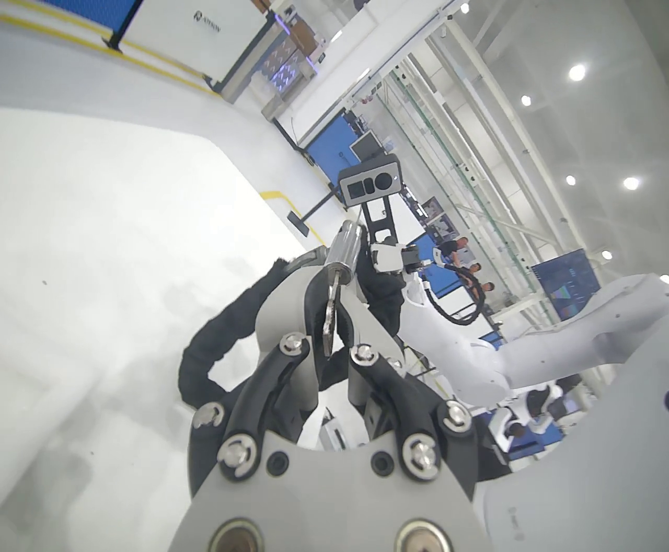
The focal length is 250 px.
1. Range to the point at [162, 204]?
About 38.1 cm
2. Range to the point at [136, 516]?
About 17.4 cm
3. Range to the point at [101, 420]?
About 19.3 cm
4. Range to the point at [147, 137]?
About 42.8 cm
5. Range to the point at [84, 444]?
About 17.6 cm
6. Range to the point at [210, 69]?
About 261.6 cm
